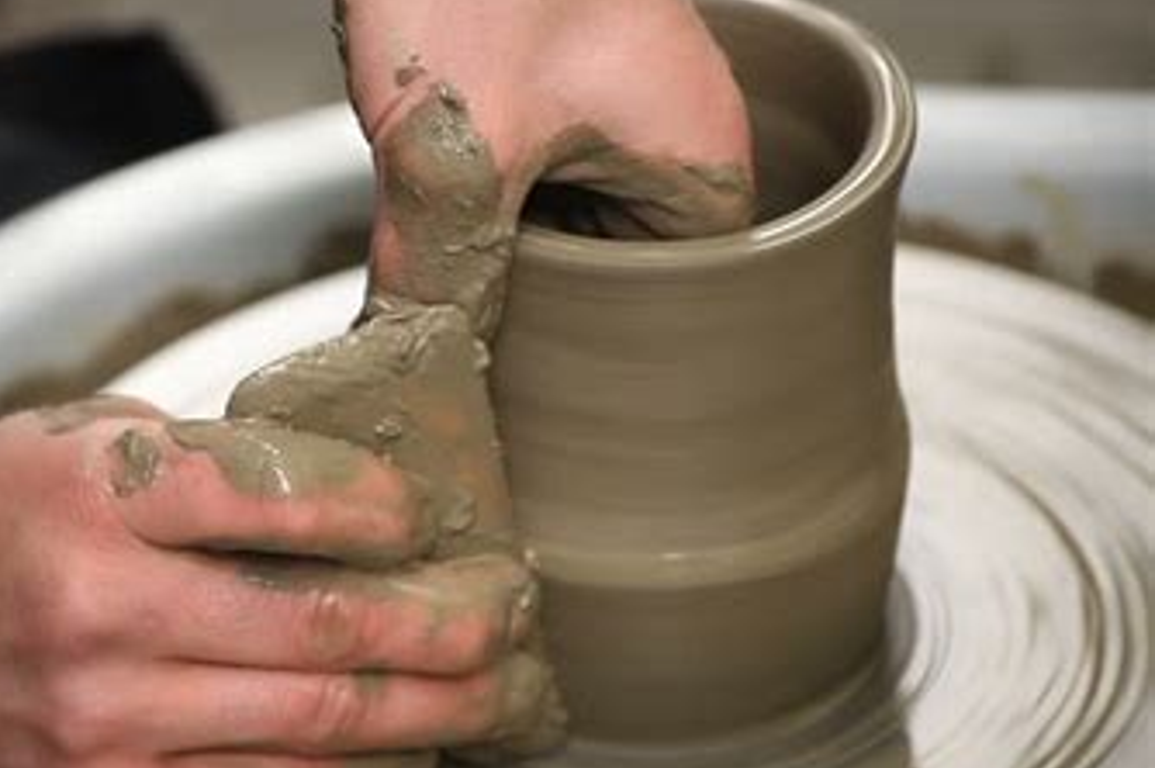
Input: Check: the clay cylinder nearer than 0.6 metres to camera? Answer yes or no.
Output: No
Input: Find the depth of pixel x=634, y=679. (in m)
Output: 0.872
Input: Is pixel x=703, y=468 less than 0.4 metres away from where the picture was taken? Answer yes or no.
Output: No
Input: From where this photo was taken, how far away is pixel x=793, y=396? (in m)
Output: 0.838
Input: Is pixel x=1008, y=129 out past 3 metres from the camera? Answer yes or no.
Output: No
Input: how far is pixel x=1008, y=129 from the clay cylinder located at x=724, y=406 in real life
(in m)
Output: 0.319
